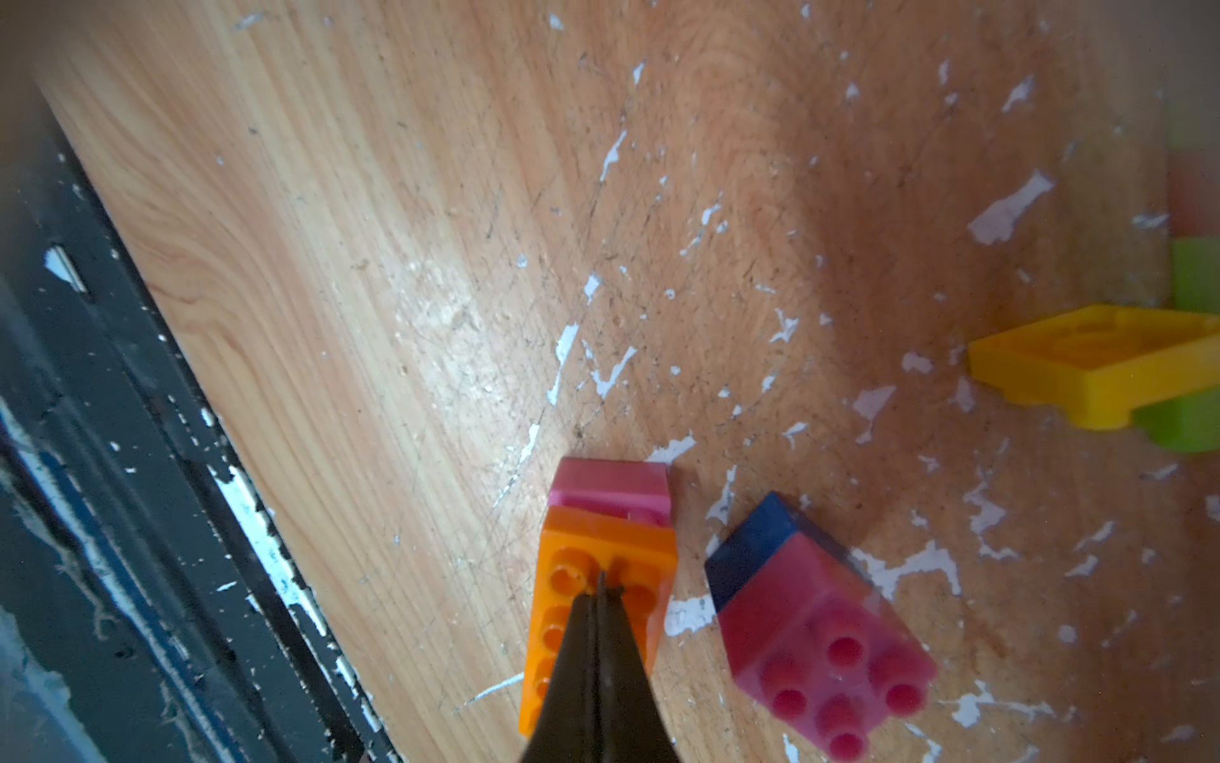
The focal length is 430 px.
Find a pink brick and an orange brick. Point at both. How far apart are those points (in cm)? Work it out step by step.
Pink brick: pixel (616, 488), depth ≈ 11.1 cm
Orange brick: pixel (591, 544), depth ≈ 9.3 cm
Gap across the image ≈ 0.9 cm
Depth gap = 11.1 − 9.3 = 1.8 cm
Distance = √(gap across the image² + depth gap²) = √(0.9² + 1.8²) = 2.0 cm
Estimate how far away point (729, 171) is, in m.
0.108
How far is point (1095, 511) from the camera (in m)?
0.120
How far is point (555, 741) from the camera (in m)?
0.060
